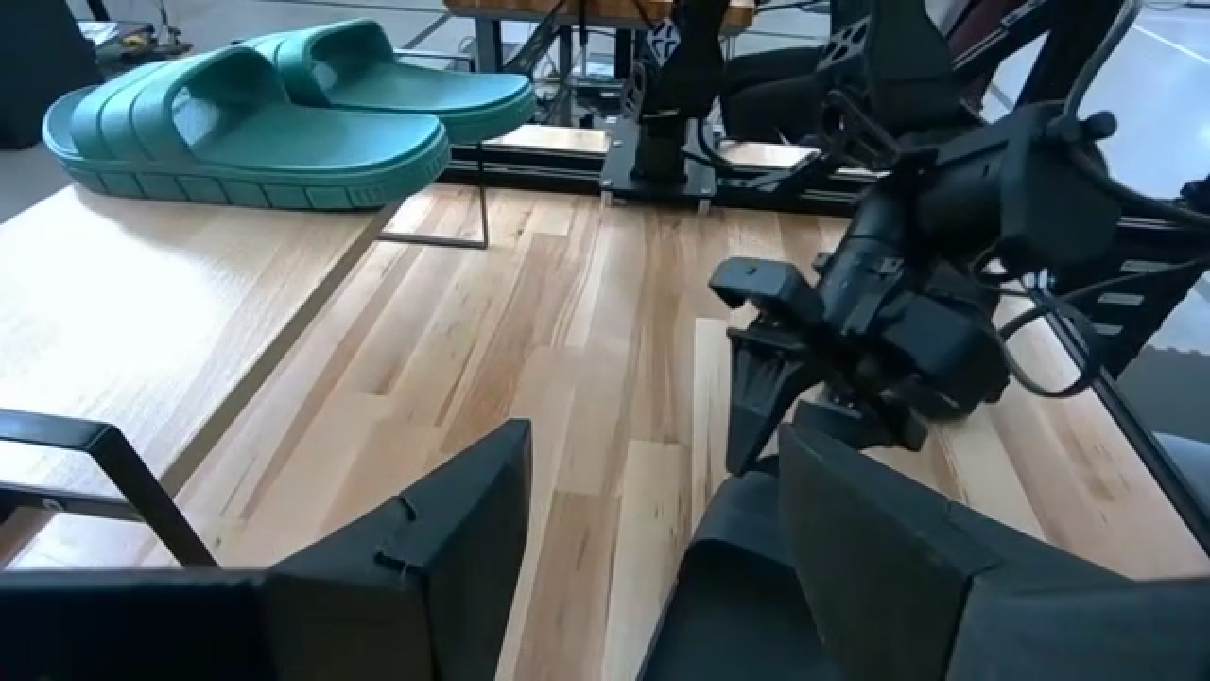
the teal slide at (x=309, y=167) depth from viewpoint (mm): 345
the teal slide at (x=309, y=167) actual length (mm): 250
